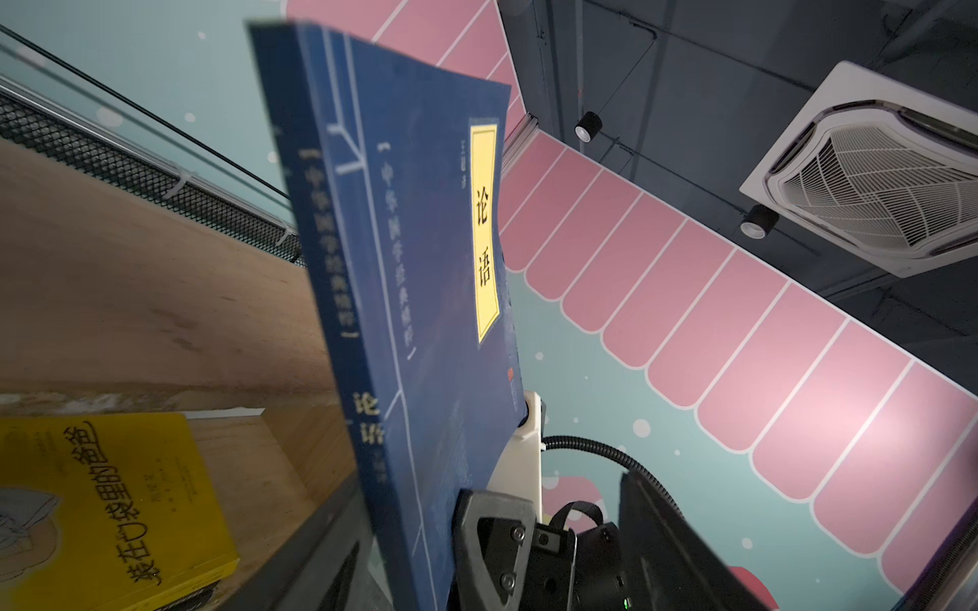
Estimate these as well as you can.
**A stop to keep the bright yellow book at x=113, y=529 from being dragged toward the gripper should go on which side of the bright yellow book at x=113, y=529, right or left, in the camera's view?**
Right

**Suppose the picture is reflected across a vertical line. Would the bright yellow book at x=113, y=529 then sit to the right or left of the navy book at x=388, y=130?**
Right

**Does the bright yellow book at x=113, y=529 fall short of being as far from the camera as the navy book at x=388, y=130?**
No

